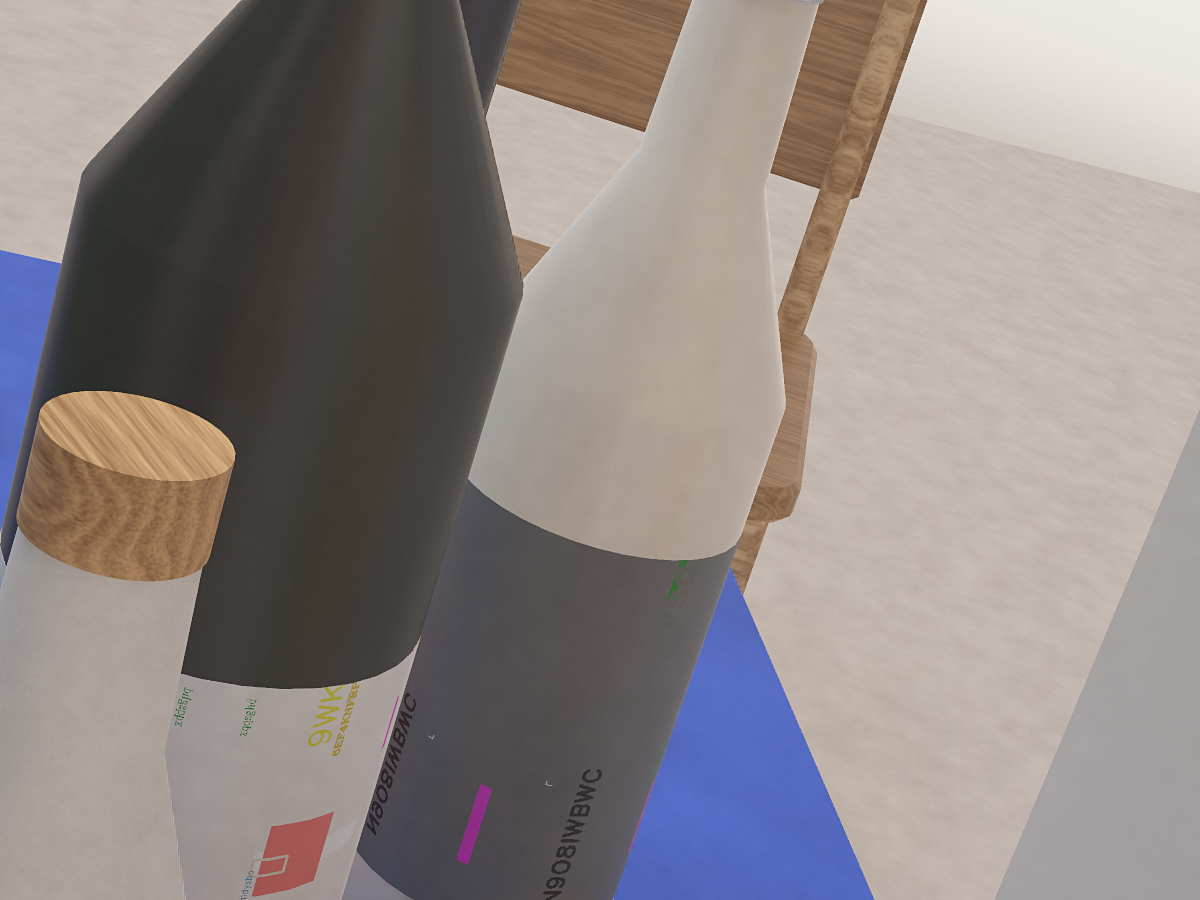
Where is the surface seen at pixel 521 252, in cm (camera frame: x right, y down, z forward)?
(-6.9, -17.4, 215.4)

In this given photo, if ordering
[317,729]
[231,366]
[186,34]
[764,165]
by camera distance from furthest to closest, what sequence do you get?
1. [186,34]
2. [764,165]
3. [317,729]
4. [231,366]

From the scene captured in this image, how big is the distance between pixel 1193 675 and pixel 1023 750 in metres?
1.492

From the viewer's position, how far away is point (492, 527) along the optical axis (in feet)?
1.954

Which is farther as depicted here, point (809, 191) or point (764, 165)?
point (809, 191)

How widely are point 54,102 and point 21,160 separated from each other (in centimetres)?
30.8

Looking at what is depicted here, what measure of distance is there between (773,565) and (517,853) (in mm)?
2275

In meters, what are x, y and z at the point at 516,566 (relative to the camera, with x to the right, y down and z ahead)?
(-0.020, 0.028, 0.594)

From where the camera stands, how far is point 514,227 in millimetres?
3796

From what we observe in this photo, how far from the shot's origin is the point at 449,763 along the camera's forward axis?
61.5cm

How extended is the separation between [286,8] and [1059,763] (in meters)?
0.910

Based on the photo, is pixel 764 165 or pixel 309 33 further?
pixel 764 165

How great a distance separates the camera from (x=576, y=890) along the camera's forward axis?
63.2cm

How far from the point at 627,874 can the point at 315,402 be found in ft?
1.112

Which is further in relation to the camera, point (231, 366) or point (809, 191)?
point (809, 191)

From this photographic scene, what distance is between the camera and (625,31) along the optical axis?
6.899 ft

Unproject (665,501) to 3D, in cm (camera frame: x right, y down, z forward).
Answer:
(1.6, 1.2, 58.5)

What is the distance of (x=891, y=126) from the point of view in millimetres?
5249

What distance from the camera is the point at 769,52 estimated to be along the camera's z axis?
22.30 inches

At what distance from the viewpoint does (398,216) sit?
445mm

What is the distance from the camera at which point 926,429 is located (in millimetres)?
3495

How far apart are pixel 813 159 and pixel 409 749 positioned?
1552 millimetres

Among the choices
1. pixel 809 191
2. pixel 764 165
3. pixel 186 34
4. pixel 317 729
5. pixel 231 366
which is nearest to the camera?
pixel 231 366
